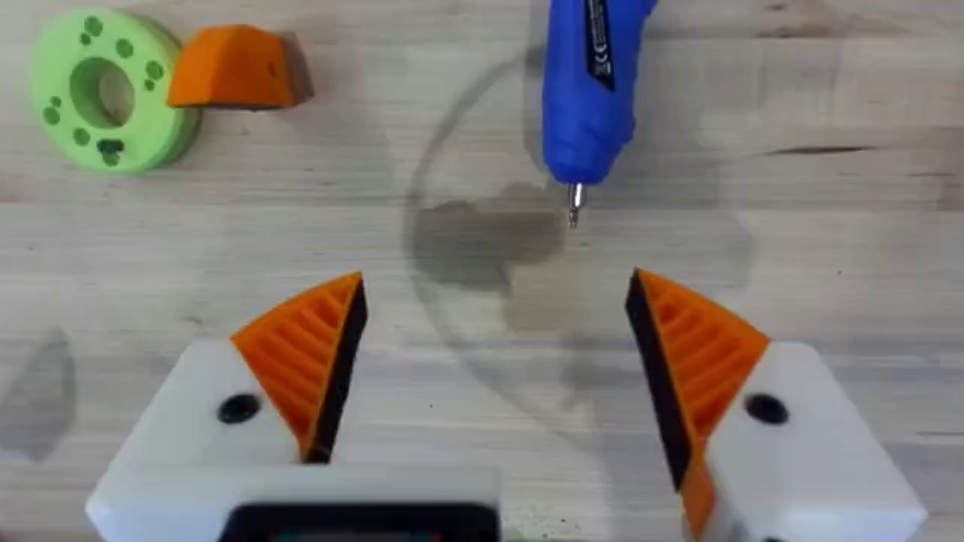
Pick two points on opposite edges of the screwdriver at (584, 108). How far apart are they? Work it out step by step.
Actual size ≈ 4.5 cm
Opposite edges: (542, 105), (632, 113)
Size in pixels = √((632 − 542)² + (113 − 105)²) = 90 px
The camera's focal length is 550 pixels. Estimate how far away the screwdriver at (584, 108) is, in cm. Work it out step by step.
Depth = focal length × actual size ÷ size in pixels = 550 × 4.5 ÷ 90 = 27.5 cm
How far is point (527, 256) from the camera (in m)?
0.331
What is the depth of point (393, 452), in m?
0.371
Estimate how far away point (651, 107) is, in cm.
30.5
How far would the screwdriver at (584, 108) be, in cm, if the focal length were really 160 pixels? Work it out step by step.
Depth = focal length × actual size ÷ size in pixels = 160 × 4.5 ÷ 90 = 8.0 cm
